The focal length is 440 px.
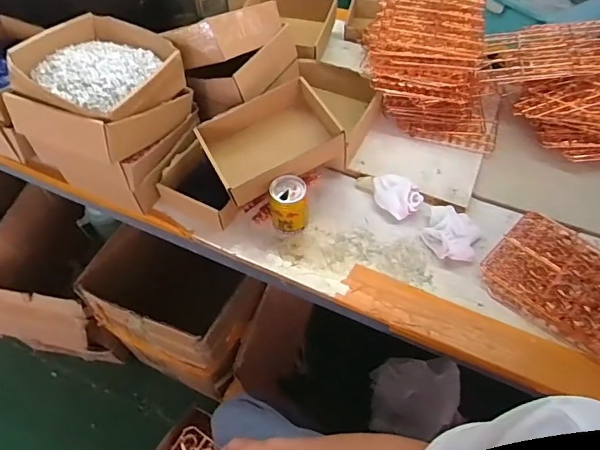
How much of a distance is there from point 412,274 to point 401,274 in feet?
0.060

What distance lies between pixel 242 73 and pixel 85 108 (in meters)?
0.262

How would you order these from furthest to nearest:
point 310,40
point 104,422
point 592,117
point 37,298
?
point 104,422 > point 37,298 > point 310,40 > point 592,117

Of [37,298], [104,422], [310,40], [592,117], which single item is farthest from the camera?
[104,422]

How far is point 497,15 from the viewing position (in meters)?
1.514

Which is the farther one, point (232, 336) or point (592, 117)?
point (232, 336)

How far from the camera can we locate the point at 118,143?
2.123 feet

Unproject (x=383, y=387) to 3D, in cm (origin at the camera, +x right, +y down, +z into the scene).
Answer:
(22.3, 43.1, 117.1)

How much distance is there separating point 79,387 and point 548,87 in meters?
1.333

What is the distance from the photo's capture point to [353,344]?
1.191 meters

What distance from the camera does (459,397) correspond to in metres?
1.127

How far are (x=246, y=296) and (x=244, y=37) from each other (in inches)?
19.75

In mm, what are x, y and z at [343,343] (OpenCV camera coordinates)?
(118, 321, 1194)

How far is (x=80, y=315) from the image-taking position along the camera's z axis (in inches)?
41.35

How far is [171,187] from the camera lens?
767 millimetres

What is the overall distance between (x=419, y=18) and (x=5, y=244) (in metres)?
1.090

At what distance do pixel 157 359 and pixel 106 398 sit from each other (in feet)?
1.016

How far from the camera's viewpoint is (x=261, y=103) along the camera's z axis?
764 mm

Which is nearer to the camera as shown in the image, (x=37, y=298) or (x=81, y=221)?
(x=37, y=298)

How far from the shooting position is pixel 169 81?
2.337ft

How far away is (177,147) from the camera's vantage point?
78.2cm

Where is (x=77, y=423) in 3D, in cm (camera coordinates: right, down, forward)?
(-59.0, 52.4, 117.5)

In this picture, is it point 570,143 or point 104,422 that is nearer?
point 570,143
